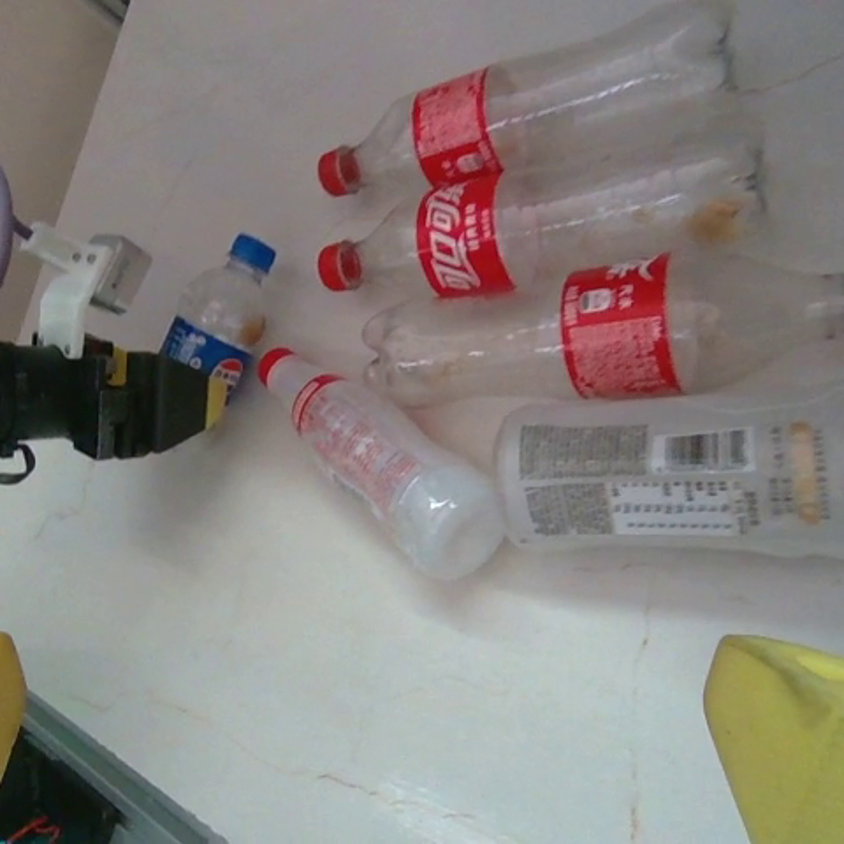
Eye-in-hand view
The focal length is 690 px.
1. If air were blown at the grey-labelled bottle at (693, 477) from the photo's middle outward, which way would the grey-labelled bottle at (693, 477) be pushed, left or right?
right
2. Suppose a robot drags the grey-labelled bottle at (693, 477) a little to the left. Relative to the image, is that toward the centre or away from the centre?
toward the centre
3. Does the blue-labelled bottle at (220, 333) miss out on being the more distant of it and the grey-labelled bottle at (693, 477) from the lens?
no
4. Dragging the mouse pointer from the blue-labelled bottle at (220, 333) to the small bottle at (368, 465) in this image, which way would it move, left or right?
right
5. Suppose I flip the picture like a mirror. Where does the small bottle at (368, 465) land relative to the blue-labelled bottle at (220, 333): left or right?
left
